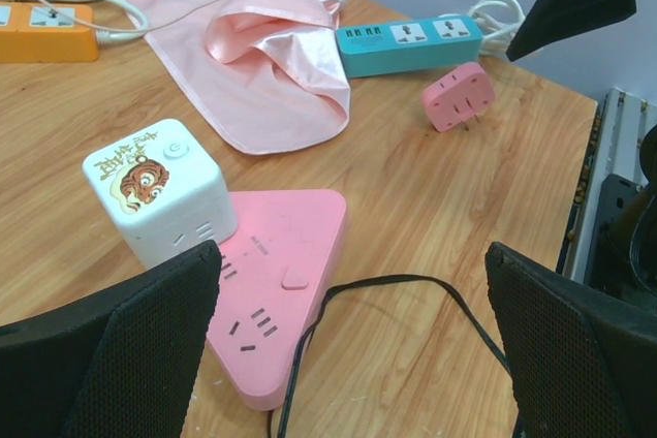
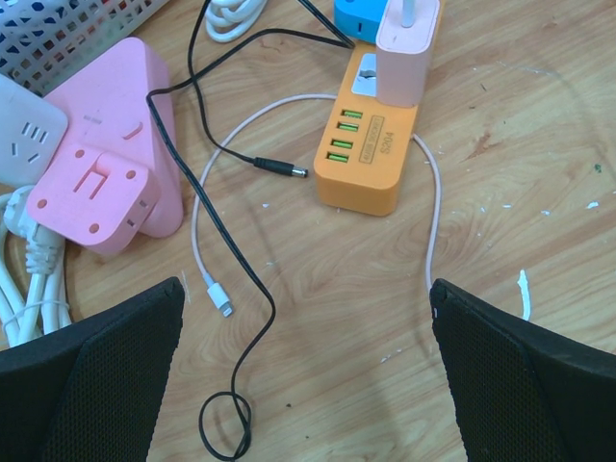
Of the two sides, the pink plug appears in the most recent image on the right.
